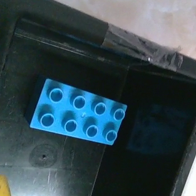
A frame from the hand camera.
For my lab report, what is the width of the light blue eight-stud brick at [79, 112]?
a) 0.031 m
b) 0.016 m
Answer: a
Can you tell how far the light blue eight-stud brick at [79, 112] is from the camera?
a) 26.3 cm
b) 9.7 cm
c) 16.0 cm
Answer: c
